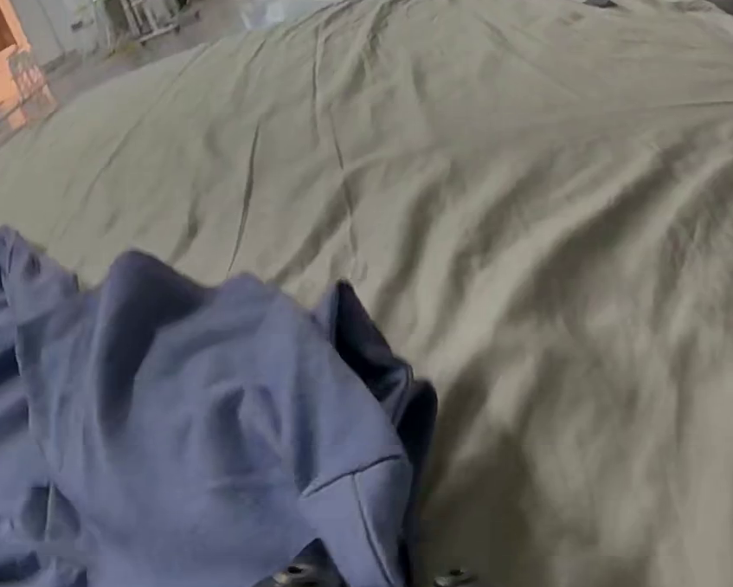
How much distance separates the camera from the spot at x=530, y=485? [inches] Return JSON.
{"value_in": 6.6}

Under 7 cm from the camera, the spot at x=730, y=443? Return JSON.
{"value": false}

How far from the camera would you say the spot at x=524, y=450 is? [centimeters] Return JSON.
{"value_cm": 17.7}

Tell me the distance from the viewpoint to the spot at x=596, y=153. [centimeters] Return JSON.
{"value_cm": 31.4}

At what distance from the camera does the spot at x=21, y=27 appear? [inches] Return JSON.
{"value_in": 205.1}

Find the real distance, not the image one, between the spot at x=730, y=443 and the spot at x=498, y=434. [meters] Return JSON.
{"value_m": 0.098}

